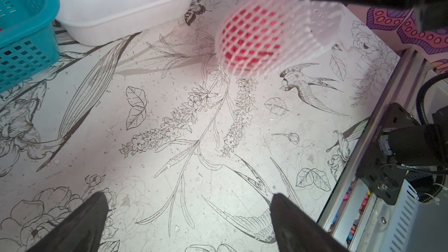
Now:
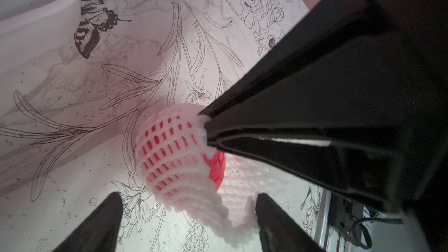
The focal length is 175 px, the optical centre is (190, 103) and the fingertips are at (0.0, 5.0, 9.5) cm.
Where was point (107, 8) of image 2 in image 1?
[200, 4]
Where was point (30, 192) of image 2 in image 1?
[161, 74]
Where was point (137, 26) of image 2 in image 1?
[215, 14]
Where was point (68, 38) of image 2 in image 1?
[182, 15]
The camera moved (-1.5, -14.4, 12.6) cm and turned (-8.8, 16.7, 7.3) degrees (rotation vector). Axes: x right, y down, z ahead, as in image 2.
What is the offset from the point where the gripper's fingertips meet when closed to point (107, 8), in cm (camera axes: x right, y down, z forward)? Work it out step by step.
Same point in image 1: (200, 4)
Lens distortion: small, but non-square pixels can throw off triangulation
Estimated depth ≈ 19.4 cm
Right of the camera ≈ -9.2 cm
Down from the camera ≈ -9.9 cm
From the fingertips = (right, down, depth) − fingertips = (-9.2, -9.9, 19.4) − (0.0, 5.0, 9.5) = (-9.2, -14.9, 9.9) cm
Between the fingers? no
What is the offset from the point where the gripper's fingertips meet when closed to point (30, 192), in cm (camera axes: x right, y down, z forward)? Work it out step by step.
Same point in image 1: (161, 74)
Lens distortion: small
Without the rotation = (161, 74) rotated by (8.8, -16.7, -7.3) degrees = (96, 49)
Parallax in y = 49 − 192 = -143 px
Pixels from centre = 49 − 103 = -54 px
Depth = (focal length × move down − pixels from centre × move ahead) ÷ parallax = (175 × (-14.4) − (-54) × 12.6) ÷ (-143) = (-2520 − (-680.4)) ÷ (-143) = -1839.6 ÷ (-143) = 12.9 cm
Right of the camera ≈ -11.8 cm
Down from the camera ≈ 6.1 cm
From the fingertips = (right, down, depth) − fingertips = (-11.8, 6.1, 12.9) − (0.0, 5.0, 9.5) = (-11.8, 1.1, 3.4) cm
Between the fingers? no
